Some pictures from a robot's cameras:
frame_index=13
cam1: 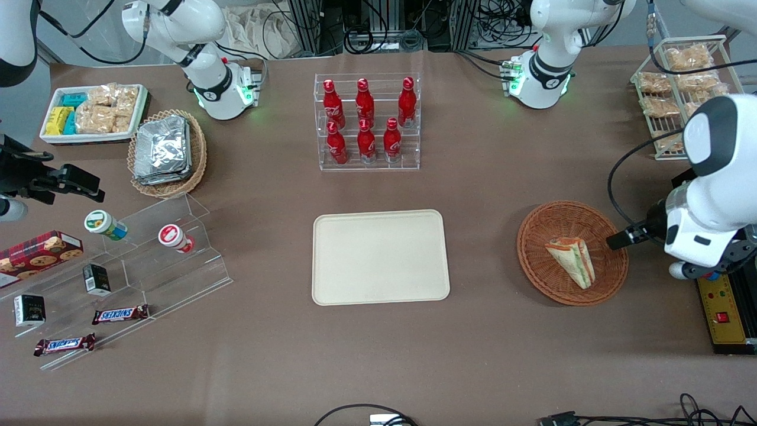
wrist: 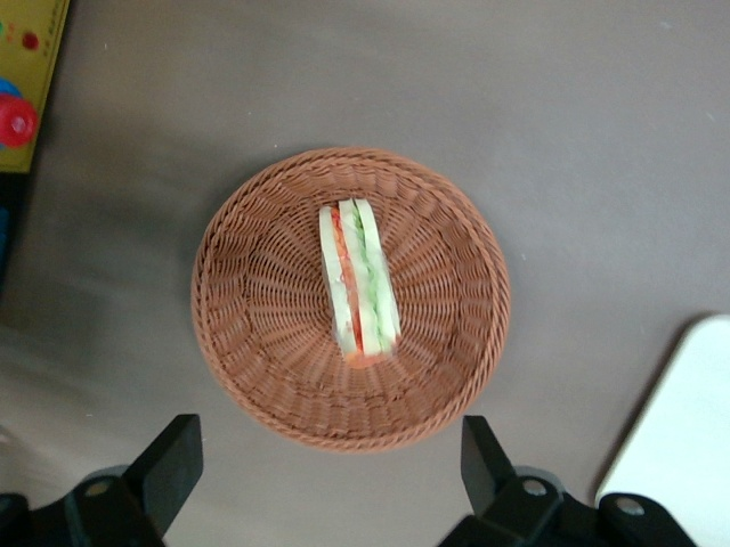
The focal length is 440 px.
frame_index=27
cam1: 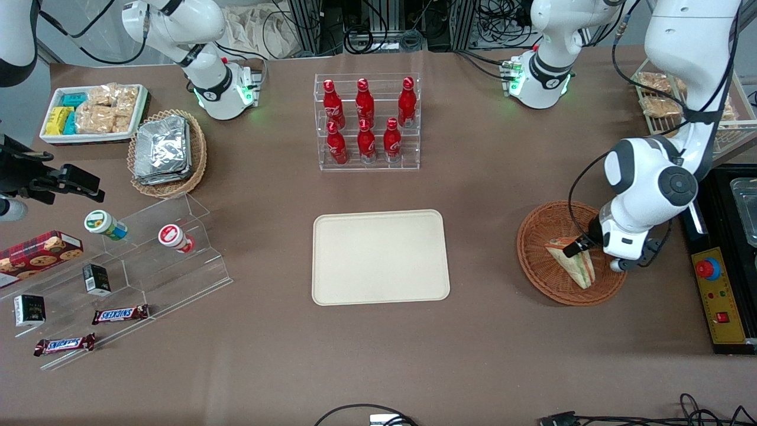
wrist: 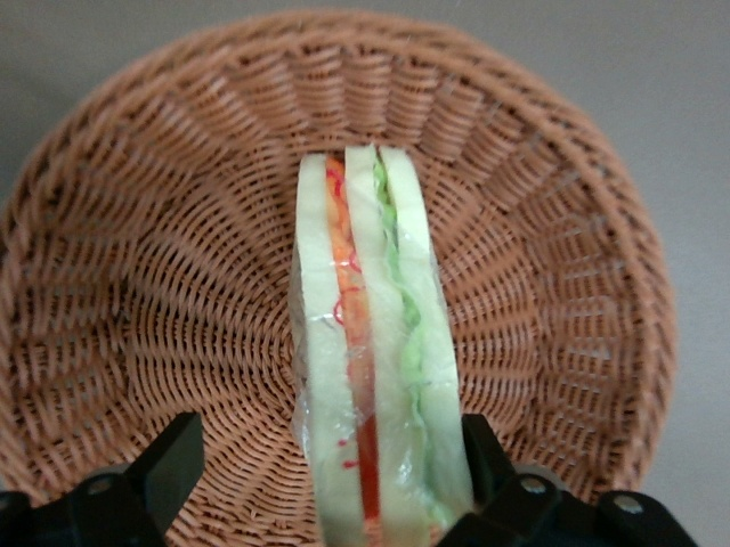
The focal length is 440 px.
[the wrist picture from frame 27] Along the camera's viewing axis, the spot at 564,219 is 0.20 meters out.
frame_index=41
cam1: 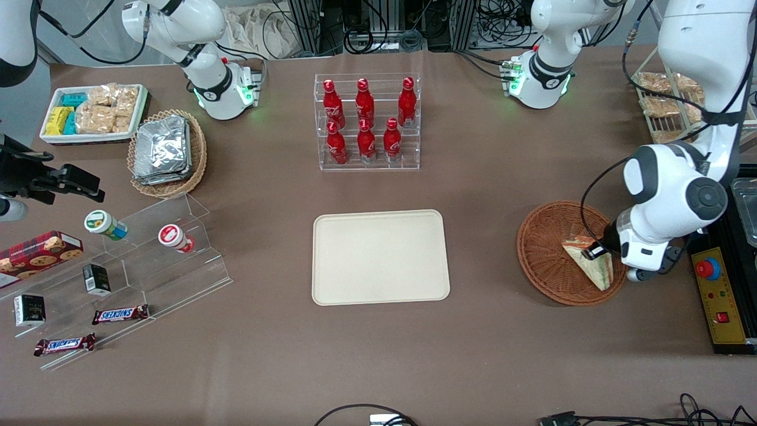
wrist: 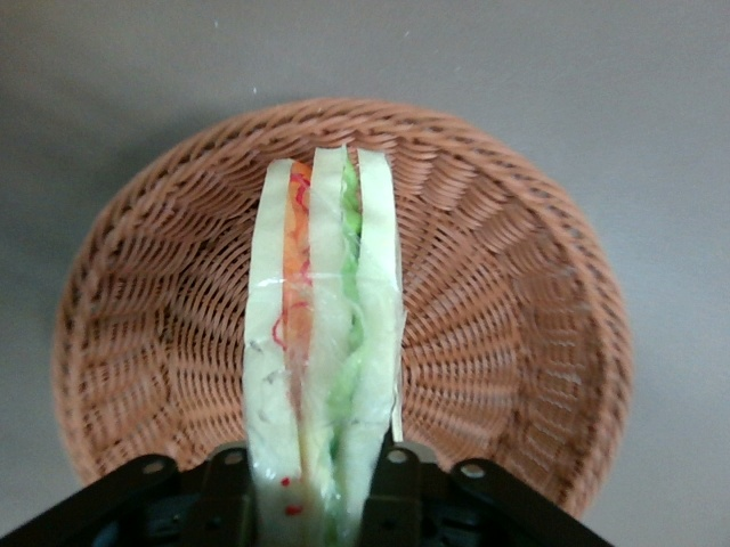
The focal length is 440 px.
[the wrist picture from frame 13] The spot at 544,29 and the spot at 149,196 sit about 0.41 meters from each other.
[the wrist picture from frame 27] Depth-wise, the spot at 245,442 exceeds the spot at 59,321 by 0.04 meters.
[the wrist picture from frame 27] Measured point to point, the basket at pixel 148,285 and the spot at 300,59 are 0.13 meters apart.
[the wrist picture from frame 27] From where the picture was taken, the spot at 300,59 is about 0.17 meters away.
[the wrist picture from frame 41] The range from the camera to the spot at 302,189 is 0.15 meters.
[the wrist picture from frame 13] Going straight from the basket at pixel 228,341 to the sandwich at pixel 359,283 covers 0.16 meters.
